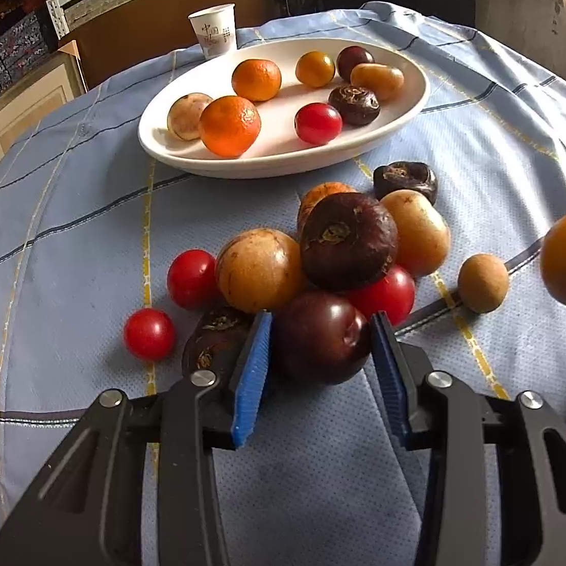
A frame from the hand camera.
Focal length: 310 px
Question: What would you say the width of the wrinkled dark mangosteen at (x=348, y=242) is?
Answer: 4.0 centimeters

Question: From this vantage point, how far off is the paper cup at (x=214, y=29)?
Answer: 36.7 centimeters

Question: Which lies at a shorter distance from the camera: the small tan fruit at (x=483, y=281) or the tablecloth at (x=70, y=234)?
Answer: the small tan fruit

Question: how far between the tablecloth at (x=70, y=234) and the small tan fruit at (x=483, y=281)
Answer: 29.4 centimeters

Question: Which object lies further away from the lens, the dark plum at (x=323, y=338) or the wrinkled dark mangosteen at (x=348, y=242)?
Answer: the wrinkled dark mangosteen

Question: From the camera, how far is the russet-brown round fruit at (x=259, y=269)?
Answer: 12.5 centimeters

